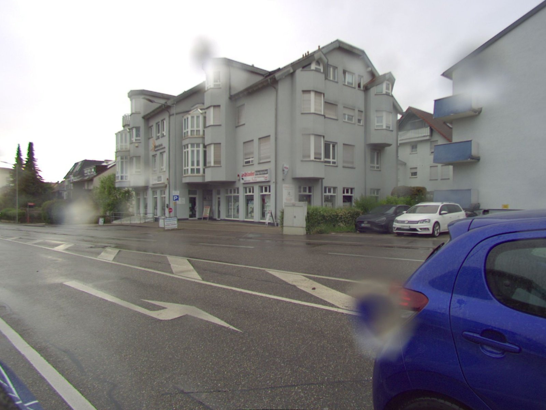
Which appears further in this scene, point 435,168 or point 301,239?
point 435,168

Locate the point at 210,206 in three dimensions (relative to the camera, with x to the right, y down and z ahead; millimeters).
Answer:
(-5656, 165, 30555)

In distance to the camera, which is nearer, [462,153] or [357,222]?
[357,222]

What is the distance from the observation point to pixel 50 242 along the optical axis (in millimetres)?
16548

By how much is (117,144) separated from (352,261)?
106 feet

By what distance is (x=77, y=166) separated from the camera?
7589 centimetres

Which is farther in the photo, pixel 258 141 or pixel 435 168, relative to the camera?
pixel 435 168

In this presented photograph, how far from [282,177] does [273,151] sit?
1784 millimetres

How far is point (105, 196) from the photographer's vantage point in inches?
1575

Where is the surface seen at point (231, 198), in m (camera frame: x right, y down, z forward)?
(-3.90, -0.60, 31.84)

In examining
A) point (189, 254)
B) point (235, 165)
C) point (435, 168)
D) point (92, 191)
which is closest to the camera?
point (189, 254)

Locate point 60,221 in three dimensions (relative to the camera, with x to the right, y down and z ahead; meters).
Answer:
(-24.45, 1.91, 39.31)

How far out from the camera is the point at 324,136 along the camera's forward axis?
22.8 m

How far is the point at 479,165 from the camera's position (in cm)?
1946

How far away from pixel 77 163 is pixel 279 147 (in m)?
69.3

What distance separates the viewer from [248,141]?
81.2ft

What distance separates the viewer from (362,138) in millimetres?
27210

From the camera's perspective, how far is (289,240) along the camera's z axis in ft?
48.1

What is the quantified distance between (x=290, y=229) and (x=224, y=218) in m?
12.2

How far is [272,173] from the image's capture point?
22.5m

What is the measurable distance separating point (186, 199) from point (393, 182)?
18.1 meters

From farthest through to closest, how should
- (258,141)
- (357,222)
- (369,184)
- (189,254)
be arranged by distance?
(369,184), (258,141), (357,222), (189,254)

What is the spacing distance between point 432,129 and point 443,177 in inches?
209
